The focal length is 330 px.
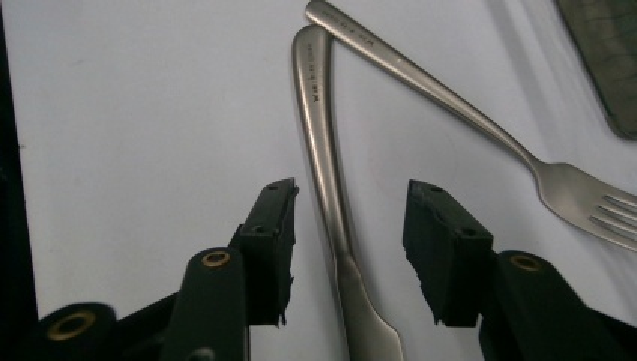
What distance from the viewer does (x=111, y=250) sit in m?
0.134

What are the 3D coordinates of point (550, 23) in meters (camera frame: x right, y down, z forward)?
(0.113, -0.076, 0.157)

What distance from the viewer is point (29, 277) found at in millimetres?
131

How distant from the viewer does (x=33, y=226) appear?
0.444 ft

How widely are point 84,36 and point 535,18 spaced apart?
0.712ft

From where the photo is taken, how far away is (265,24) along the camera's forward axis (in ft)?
0.511

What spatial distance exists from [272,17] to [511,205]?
13.9cm

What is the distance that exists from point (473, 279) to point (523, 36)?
0.462 feet

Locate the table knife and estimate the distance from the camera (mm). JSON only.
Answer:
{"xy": [323, 151], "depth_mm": 143}

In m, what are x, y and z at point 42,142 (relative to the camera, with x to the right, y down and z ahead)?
(-0.121, -0.017, 0.143)

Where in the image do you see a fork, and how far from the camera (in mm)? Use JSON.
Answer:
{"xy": [451, 106], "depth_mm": 146}

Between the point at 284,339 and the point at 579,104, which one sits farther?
the point at 579,104

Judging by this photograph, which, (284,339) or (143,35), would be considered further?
(143,35)

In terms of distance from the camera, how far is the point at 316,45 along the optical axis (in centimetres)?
14.9

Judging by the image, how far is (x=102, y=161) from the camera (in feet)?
0.464

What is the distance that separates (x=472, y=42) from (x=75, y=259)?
200 mm

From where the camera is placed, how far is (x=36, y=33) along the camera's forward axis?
6.04 inches

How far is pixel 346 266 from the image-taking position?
0.132 m
